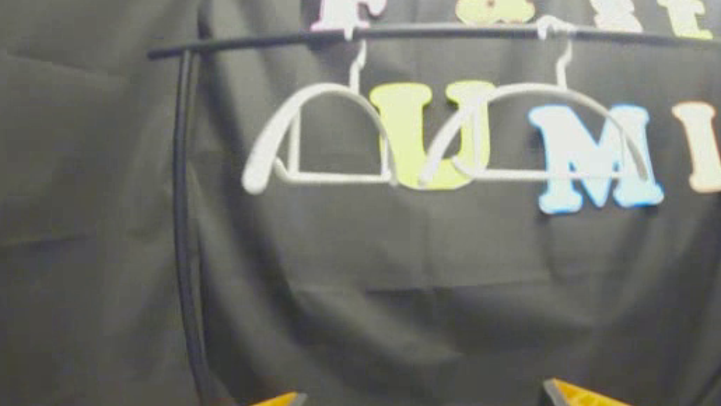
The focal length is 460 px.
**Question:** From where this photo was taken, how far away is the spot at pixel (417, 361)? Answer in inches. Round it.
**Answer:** 40 inches

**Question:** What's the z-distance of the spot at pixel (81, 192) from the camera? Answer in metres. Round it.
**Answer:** 0.81 metres

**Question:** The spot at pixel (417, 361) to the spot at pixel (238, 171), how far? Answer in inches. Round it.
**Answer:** 27 inches

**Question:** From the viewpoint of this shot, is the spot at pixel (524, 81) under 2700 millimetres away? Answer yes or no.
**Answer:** Yes

